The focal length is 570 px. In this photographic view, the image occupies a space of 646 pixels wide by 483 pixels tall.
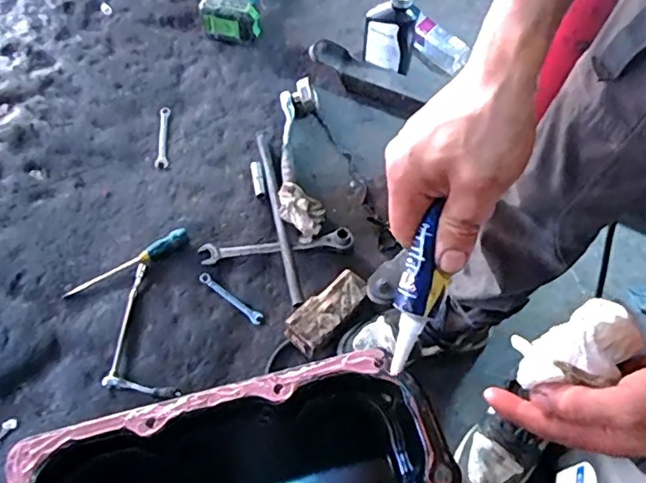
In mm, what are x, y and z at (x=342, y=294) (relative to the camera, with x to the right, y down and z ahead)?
(33, 94, 993)

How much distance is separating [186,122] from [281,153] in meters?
0.22

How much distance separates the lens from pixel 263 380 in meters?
0.36

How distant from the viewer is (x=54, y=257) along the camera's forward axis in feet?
3.36

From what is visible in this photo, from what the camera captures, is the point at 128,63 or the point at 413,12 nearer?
the point at 413,12

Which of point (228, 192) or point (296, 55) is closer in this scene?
point (228, 192)

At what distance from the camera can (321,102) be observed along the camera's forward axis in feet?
4.32

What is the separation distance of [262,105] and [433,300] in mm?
1024

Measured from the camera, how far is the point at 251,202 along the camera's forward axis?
1.14 meters

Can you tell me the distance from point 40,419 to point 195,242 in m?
0.39

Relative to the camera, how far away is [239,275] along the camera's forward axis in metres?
1.05

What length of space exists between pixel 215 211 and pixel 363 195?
0.30 m

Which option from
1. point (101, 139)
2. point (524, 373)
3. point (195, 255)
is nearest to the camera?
point (524, 373)

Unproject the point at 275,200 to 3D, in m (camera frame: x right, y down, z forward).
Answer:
(-0.093, -0.079, 1.094)

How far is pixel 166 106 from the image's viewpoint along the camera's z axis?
1239 millimetres

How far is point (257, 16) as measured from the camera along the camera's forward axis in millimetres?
1380

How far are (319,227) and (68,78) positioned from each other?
0.68 m

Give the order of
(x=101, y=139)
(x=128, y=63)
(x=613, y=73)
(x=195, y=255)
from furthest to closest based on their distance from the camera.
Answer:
1. (x=128, y=63)
2. (x=101, y=139)
3. (x=195, y=255)
4. (x=613, y=73)

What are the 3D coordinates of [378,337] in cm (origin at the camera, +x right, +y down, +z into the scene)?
(9.2, 16.1, 94.6)

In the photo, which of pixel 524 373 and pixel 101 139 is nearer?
pixel 524 373

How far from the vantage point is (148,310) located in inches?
39.00

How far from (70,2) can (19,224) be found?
0.65 meters

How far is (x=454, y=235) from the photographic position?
0.33 m
